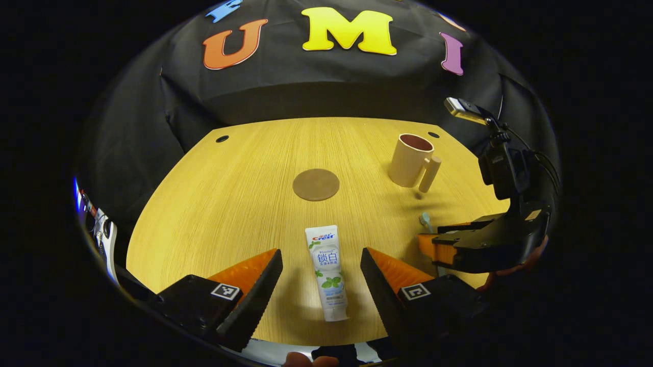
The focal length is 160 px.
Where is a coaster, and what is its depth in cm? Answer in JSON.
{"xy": [315, 184], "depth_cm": 30.0}
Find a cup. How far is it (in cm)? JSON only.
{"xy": [410, 159], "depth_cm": 24.8}
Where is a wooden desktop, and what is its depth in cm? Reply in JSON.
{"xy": [229, 204], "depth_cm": 26.4}
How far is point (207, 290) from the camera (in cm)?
5.5
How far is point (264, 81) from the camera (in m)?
0.45
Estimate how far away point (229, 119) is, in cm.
54.0
